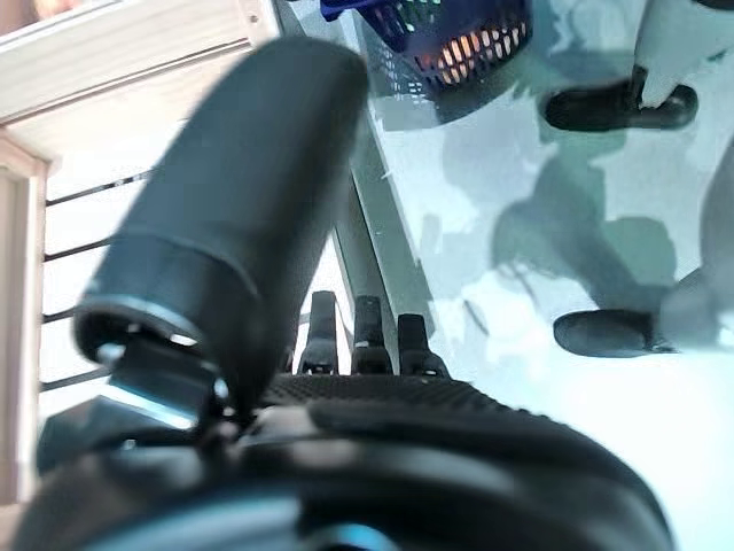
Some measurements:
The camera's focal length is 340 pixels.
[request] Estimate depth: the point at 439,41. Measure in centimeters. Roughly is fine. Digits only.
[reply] 56
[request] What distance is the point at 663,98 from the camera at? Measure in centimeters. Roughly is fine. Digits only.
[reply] 52
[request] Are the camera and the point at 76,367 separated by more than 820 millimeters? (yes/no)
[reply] no
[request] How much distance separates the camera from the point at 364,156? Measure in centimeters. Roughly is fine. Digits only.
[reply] 78
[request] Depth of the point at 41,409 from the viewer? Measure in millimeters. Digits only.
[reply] 347
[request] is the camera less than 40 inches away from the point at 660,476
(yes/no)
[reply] yes
